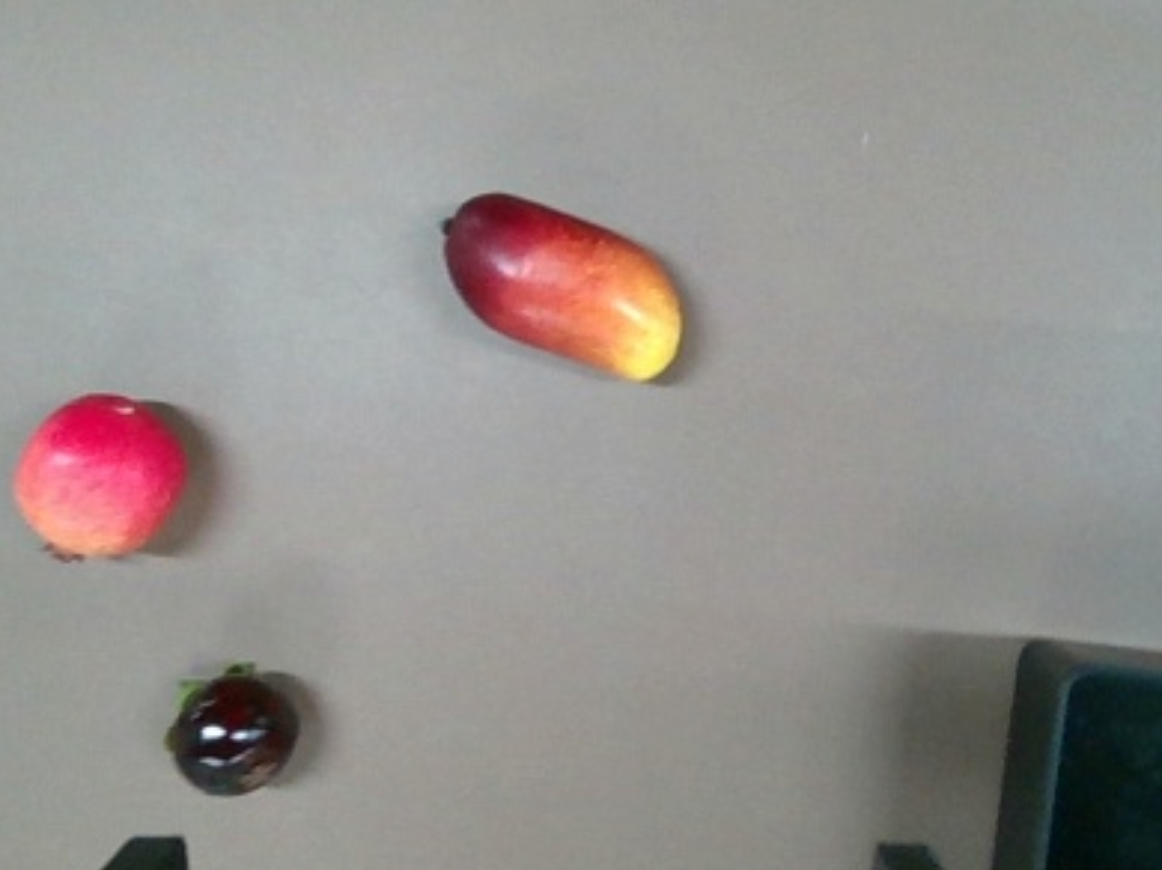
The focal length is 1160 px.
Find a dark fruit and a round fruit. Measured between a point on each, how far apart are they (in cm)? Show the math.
Dark fruit: pixel (230, 734), depth: about 55.9 cm
Round fruit: pixel (99, 478), depth: about 54.3 cm
Gap across the image: about 13.7 cm
Depth gap = 55.9 - 54.3 = 1.6 cm
Distance = sqrt(gap across the image^2 + depth gap^2) = sqrt(13.7^2 + 1.6^2) = 13.8 cm
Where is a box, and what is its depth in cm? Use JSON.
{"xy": [1130, 785], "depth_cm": 55.5}
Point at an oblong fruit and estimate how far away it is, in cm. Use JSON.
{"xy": [561, 290], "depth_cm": 52.3}
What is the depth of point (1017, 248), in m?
0.550
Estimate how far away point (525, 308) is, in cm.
52.7
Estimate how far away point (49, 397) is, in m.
0.612
